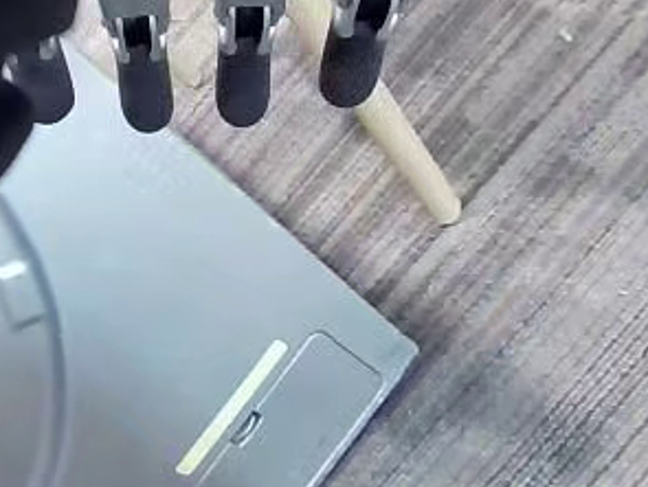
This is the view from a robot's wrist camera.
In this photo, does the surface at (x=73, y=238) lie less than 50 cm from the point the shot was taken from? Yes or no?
Yes
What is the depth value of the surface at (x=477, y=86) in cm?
63.6 cm
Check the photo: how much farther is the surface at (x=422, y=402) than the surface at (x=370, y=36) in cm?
36.5 cm
